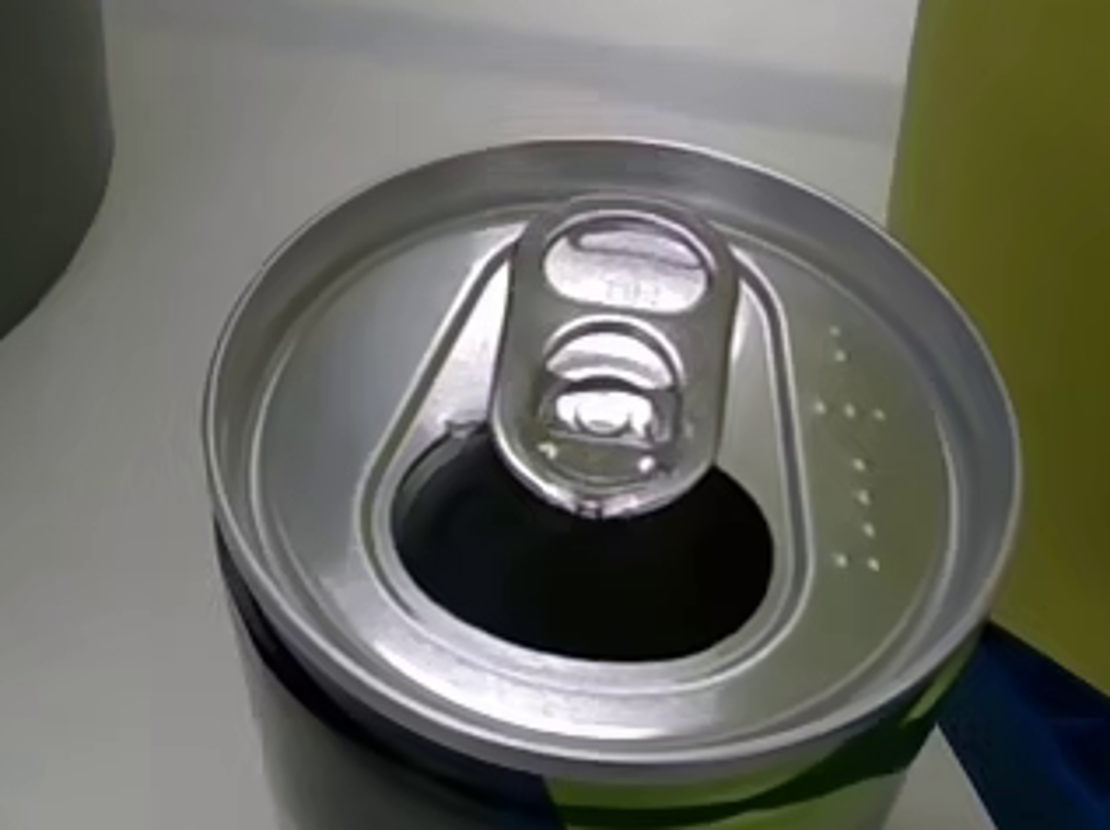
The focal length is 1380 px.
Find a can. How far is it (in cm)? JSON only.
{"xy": [586, 600], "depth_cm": 8.3}
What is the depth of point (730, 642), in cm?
7.9
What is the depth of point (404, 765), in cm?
7.9
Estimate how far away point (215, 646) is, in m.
0.194
